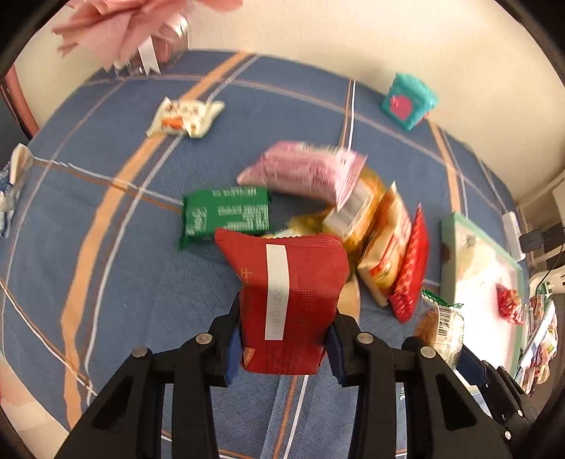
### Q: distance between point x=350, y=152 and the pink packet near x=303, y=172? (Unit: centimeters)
Approx. 4.9 cm

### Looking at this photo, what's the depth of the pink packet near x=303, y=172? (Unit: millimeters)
Approx. 168 mm

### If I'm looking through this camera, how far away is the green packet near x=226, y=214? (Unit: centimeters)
Approx. 16.8 cm

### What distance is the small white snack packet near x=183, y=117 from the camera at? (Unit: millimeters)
Approx. 207 mm

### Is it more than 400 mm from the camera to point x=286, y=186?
Nope

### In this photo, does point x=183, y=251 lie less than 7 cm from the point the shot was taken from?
Nope

